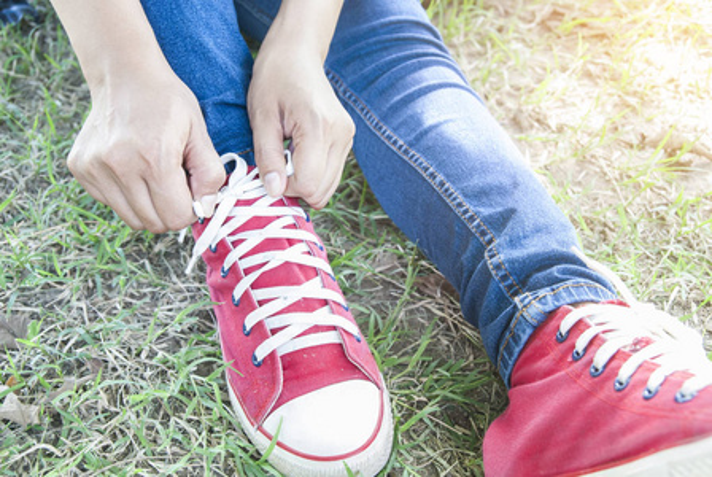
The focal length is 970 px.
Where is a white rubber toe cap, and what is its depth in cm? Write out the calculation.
Pixel: (329, 418)
Edges: (267, 431), (382, 404)
Size in pixels = √((382 - 267)² + (431 - 404)²) = 118 px
Actual size ≈ 7.5 cm
Distance from the camera = focal length × actual size / size in pixels = 970 × 7.5 / 118 = 61.7 cm
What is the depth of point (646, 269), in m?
0.780
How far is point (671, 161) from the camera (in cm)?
84.8
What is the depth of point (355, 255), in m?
0.765
